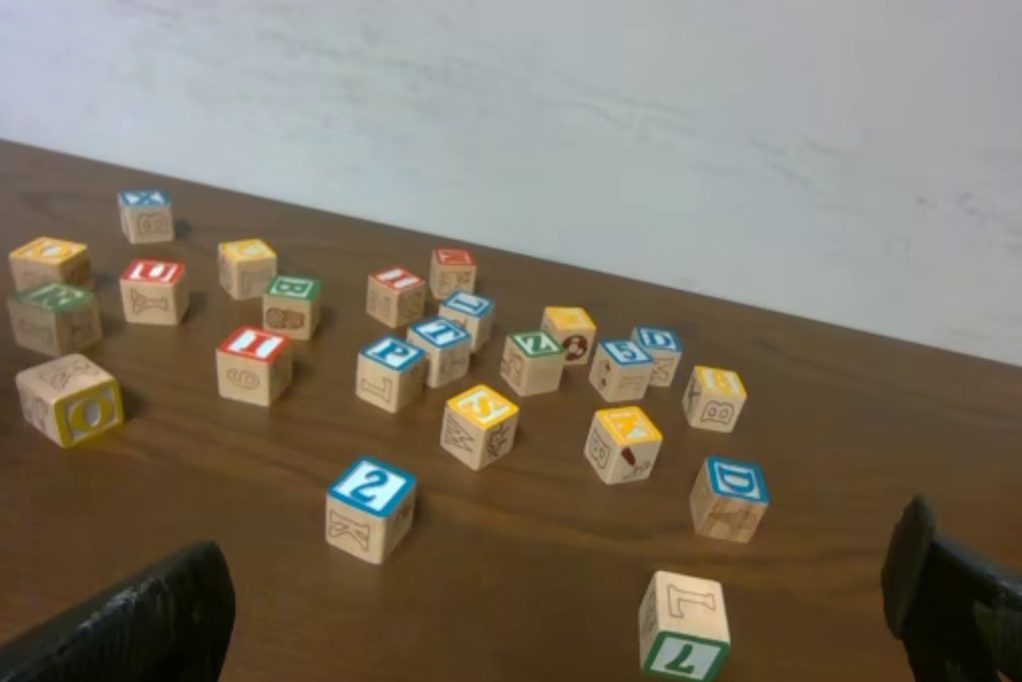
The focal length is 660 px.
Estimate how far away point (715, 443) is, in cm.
42.6
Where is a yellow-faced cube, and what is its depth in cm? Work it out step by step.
Pixel: (479, 425)
Endpoints: (457, 458), (499, 395)
Size in the image = √((499 − 457)² + (458 − 395)²) = 76 px
Actual size ≈ 4.2 cm
Distance from the camera = focal length × actual size ÷ size in the image = 660 × 4.2 ÷ 76 = 36.5 cm
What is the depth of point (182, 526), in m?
0.29
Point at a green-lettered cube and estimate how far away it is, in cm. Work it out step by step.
Pixel: (290, 302)
Endpoints: (263, 305), (318, 309)
Size in the image = √((318 − 263)² + (309 − 305)²) = 55 px
Actual size ≈ 3.5 cm
Distance from the camera = focal length × actual size ÷ size in the image = 660 × 3.5 ÷ 55 = 42.0 cm
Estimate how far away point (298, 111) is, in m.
0.56
